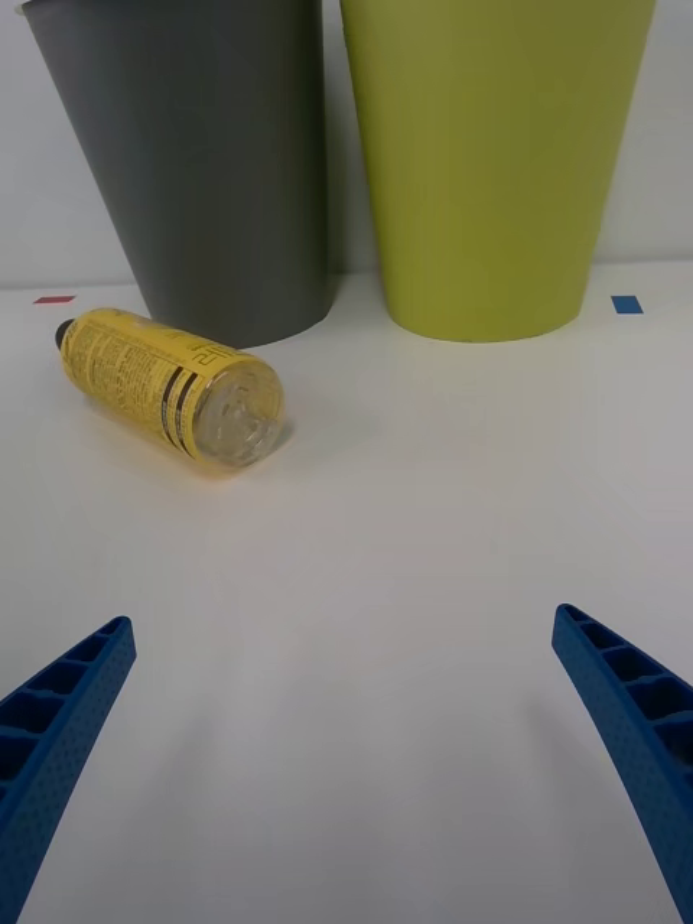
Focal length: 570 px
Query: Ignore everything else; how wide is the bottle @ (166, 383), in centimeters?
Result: I'd put it at 6.3 cm.
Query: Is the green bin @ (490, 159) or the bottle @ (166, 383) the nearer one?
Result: That's the bottle.
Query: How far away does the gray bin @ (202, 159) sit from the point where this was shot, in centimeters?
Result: It's 36.3 cm away.
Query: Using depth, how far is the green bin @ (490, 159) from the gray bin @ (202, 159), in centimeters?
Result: About 18.1 cm apart.
